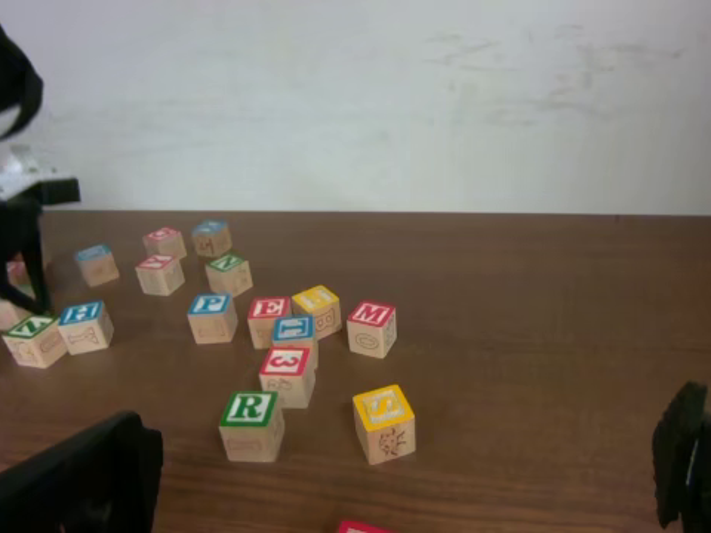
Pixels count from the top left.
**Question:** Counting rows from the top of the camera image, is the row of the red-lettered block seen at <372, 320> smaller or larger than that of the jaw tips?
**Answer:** smaller

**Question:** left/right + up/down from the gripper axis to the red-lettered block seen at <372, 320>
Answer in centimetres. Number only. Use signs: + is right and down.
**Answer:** [-0.9, 12.3]

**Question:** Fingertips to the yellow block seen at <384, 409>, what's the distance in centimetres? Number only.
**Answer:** 20.4

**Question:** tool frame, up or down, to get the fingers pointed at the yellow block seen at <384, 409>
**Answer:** down

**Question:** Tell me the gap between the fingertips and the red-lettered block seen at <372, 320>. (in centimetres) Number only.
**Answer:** 27.9

